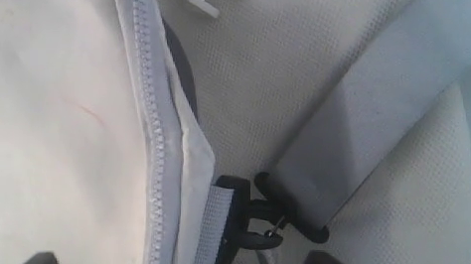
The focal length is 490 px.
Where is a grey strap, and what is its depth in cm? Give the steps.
Location: (438, 36)
Endpoints: (353, 66), (414, 123)
Span in the image = sqrt((414 - 353)**2 + (123 - 66)**2) = 83 px
Actual span ~ 4.0 cm
Distance = focal length * actual span / span in the image = 490 * 4.0 / 83 = 23.6 cm
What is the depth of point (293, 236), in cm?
26.7
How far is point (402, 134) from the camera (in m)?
0.238
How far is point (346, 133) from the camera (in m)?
0.240
